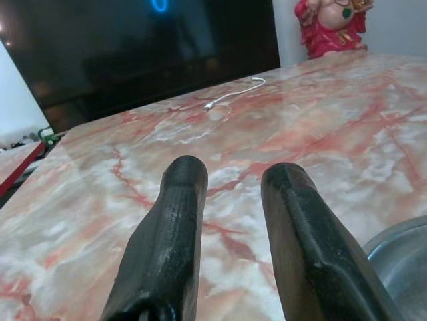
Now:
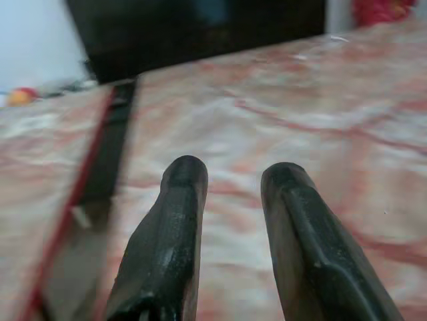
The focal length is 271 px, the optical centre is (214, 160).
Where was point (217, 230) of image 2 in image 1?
out of view
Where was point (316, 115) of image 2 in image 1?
hidden
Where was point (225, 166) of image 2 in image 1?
[40, 255]
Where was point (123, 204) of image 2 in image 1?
out of view
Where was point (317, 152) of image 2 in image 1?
hidden
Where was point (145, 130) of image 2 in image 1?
[14, 204]
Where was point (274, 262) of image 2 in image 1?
on the gripper
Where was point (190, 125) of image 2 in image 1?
[55, 197]
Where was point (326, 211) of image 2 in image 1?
on the gripper
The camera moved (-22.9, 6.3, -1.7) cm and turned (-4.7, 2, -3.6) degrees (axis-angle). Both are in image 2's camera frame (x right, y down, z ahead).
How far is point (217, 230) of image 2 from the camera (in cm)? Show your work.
Same point in image 1: out of view, so can't triangulate
Depth by eye ≈ 24.4 cm
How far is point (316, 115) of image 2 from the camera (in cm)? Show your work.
Same point in image 1: hidden, so can't triangulate
Depth by eye ≈ 39.4 cm
